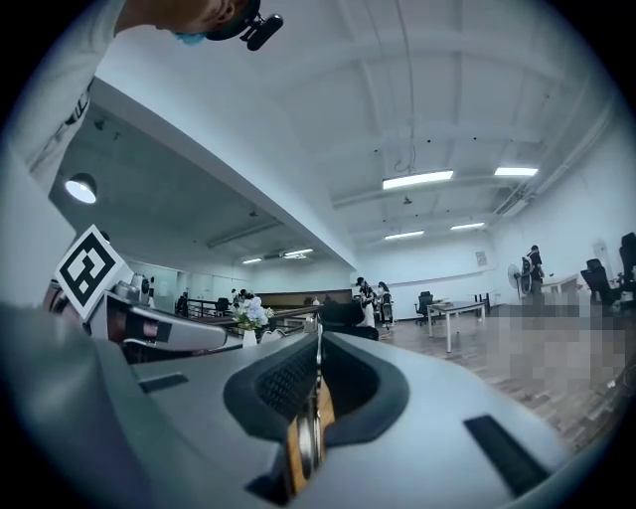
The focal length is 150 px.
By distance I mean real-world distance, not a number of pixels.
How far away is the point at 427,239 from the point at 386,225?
5.755ft

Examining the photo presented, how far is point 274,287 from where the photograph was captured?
5.656m

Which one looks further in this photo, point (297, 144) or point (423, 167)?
point (423, 167)

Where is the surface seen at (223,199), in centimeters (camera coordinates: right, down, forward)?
(-221.5, -132.7, 291.9)

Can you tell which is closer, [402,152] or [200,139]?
[200,139]

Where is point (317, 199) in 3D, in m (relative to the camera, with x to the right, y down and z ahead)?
(-0.068, -1.125, 2.765)

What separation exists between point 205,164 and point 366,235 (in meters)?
4.846

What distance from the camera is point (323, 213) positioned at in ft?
9.708

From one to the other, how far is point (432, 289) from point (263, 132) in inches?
234.13

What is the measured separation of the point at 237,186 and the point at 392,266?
5.226m

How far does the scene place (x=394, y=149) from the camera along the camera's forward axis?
221.0 cm

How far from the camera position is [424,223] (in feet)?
13.440

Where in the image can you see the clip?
(304, 437)

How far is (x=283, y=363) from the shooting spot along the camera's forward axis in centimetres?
6.6

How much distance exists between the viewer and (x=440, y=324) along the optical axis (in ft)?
11.355

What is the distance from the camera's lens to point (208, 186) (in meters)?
2.471

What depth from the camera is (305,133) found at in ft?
6.530

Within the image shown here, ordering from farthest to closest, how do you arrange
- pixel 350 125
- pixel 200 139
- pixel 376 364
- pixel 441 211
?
pixel 441 211
pixel 350 125
pixel 200 139
pixel 376 364
